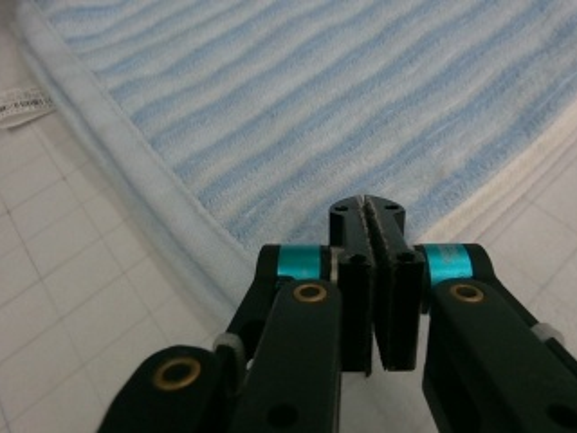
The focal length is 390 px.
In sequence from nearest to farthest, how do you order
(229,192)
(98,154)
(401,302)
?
(401,302) → (229,192) → (98,154)

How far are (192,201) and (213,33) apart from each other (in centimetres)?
10.2

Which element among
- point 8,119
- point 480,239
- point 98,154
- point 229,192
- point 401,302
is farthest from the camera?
point 8,119

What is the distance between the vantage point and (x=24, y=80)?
0.681 feet

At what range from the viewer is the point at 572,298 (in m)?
0.11

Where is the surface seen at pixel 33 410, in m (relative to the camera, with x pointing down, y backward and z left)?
(0.056, -0.120, 0.074)

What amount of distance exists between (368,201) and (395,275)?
31mm

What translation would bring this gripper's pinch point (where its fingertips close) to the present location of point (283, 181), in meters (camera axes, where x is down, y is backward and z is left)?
(-0.019, -0.035, 0.020)

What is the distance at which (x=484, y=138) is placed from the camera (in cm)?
14.1

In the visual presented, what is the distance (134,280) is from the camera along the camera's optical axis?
5.36 inches

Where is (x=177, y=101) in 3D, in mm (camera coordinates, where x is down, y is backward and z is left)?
(-51, -179, 49)

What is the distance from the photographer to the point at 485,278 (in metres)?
0.07

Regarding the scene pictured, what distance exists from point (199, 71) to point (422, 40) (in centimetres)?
10.5

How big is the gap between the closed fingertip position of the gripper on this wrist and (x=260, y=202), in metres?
0.04

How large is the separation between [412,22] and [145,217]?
5.89 inches

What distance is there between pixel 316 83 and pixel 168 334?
0.382 ft

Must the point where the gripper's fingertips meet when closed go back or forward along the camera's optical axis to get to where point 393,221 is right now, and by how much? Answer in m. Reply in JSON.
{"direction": "back", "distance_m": 0.022}

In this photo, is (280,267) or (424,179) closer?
(280,267)

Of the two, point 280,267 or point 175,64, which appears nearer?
point 280,267

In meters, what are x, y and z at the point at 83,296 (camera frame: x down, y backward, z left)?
(0.027, -0.137, 0.068)

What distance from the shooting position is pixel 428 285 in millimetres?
75

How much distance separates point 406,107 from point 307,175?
51 millimetres

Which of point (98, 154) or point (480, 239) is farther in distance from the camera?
point (98, 154)

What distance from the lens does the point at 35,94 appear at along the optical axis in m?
0.20

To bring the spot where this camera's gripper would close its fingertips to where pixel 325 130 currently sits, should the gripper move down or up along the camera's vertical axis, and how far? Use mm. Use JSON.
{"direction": "up", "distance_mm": 41}

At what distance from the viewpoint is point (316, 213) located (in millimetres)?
137

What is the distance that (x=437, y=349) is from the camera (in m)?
0.07
